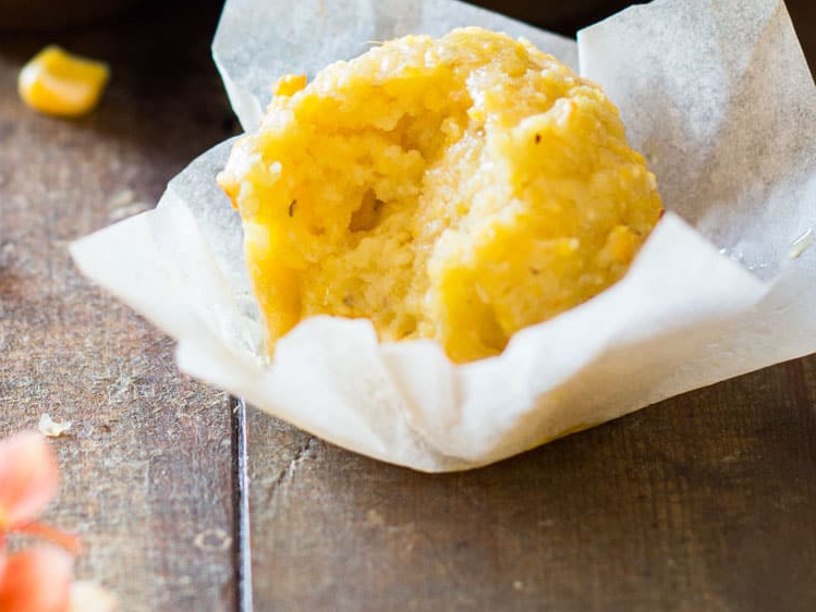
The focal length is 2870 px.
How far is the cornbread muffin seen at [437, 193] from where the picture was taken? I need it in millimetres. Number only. 362
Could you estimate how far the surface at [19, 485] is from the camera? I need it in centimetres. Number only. 32.6
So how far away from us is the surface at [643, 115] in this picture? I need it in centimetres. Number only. 38.0
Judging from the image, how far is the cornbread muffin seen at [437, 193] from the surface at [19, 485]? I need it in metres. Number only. 0.068
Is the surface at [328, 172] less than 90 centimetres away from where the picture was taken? yes
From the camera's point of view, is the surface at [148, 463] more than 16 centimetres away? yes
